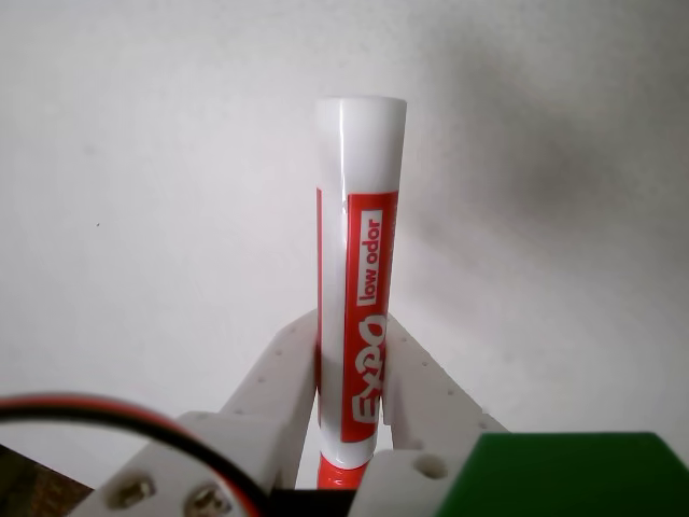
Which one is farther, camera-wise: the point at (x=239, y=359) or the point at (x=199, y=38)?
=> The point at (x=239, y=359).
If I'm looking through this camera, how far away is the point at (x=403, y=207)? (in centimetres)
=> Roughly 14.6 centimeters.
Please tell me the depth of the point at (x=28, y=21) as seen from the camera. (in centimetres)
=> Roughly 12.4 centimeters.
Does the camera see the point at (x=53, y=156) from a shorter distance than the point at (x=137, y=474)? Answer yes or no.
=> No.
